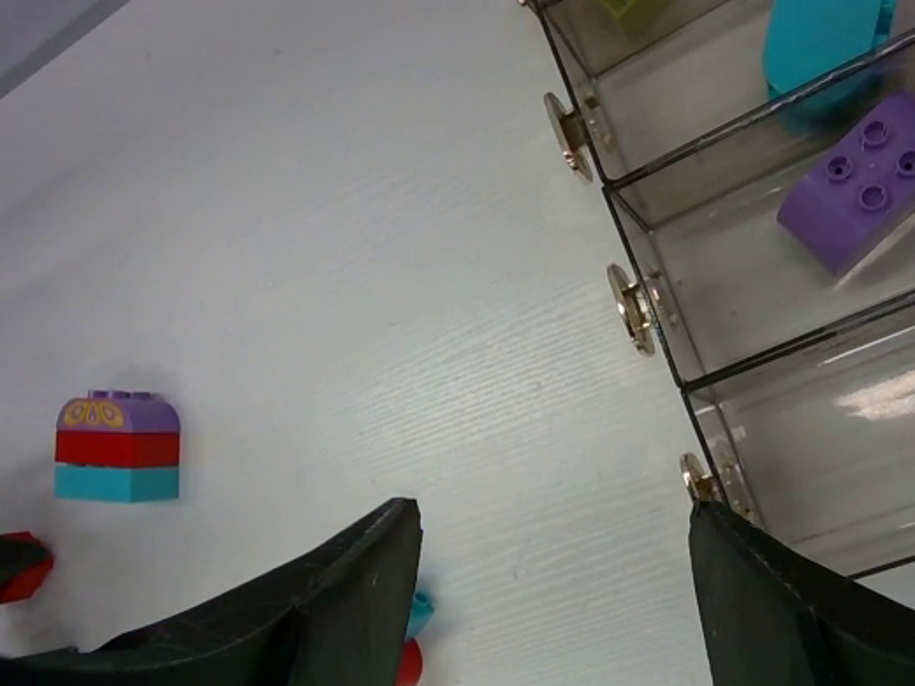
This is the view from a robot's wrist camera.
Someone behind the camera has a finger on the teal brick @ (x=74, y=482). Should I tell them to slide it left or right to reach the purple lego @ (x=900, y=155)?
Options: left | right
right
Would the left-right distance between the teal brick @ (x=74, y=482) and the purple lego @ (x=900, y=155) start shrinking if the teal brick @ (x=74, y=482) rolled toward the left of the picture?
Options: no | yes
no
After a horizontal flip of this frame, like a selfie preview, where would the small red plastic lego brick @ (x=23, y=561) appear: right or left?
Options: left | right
right
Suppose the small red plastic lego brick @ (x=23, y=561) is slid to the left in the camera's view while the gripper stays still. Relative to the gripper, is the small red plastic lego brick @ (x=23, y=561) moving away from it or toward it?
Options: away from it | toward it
away from it
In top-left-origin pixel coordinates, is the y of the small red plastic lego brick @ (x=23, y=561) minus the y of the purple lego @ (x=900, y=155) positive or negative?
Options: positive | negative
positive
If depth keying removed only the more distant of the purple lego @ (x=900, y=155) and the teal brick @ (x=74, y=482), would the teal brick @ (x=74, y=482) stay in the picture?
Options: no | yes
no
